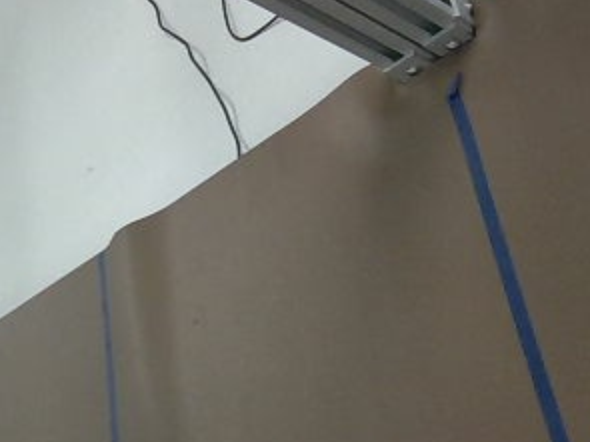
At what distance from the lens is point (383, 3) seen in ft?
1.849

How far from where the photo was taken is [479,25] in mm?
607

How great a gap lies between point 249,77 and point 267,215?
10.42 inches

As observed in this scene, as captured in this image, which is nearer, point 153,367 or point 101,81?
point 153,367

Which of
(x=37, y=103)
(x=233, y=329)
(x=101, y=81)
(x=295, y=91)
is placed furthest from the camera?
(x=37, y=103)

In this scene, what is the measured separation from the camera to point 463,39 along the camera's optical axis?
0.607 metres

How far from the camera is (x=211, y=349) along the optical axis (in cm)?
72.6

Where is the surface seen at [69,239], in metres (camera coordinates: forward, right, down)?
(1.111, -0.276, 0.022)

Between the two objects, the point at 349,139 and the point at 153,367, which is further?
the point at 153,367

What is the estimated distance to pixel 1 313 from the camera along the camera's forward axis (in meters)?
1.190

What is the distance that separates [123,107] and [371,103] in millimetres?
506

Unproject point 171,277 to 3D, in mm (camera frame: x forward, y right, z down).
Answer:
(783, -106, 48)

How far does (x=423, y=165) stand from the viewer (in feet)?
2.032

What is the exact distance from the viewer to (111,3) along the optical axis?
1.167m

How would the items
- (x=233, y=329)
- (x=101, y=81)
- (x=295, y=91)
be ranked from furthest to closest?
1. (x=101, y=81)
2. (x=295, y=91)
3. (x=233, y=329)

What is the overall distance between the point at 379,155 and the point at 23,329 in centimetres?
47.4

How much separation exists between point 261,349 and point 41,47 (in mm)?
757

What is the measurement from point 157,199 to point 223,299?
0.302m

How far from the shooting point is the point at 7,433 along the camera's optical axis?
918 mm

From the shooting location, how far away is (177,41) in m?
1.041

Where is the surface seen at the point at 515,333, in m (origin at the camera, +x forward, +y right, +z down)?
(0.548, 0.125, 0.064)

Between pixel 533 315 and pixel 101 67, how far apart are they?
756 mm

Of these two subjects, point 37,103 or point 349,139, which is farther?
point 37,103
